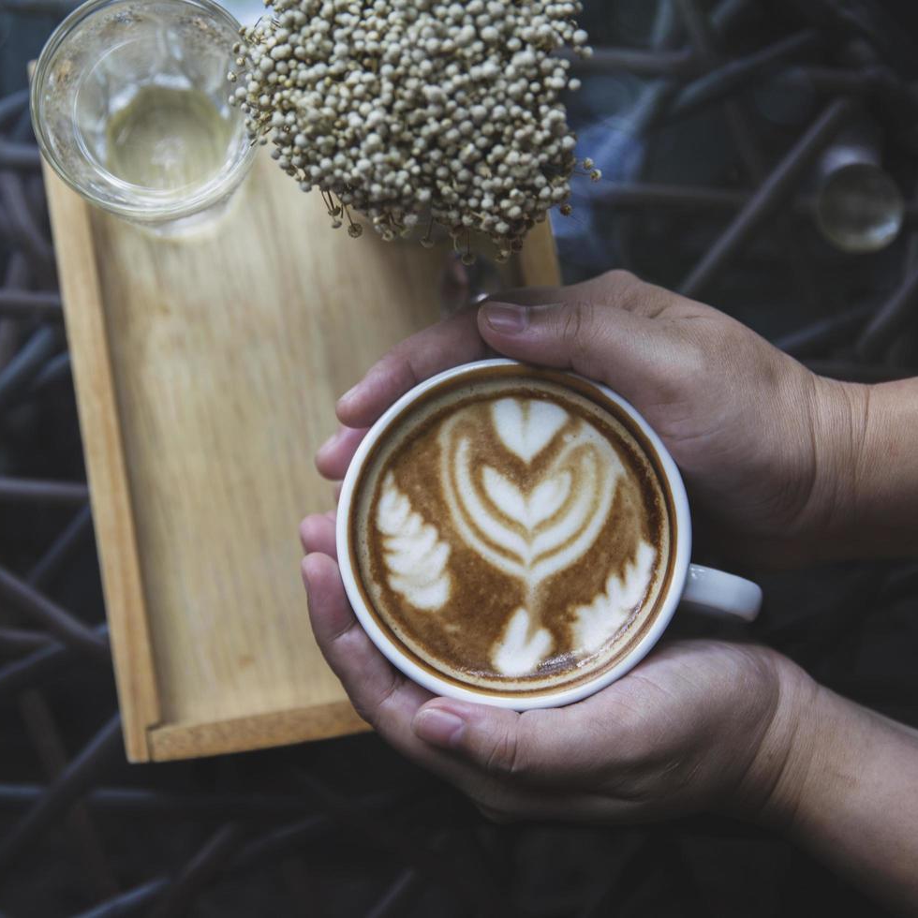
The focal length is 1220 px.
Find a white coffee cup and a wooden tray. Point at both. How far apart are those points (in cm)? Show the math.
White coffee cup: at (672, 598), depth ≈ 36.2 cm
Wooden tray: at (223, 445), depth ≈ 41.9 cm
Offset in the image plane ≈ 14.7 cm
Depth offset = 41.9 − 36.2 = 5.7 cm
Total distance = √(offset in the image plane² + depth offset²) = √(14.7² + 5.7²) = 15.8 cm
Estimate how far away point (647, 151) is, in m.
0.46
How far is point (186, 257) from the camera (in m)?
0.42
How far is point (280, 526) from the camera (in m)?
0.42
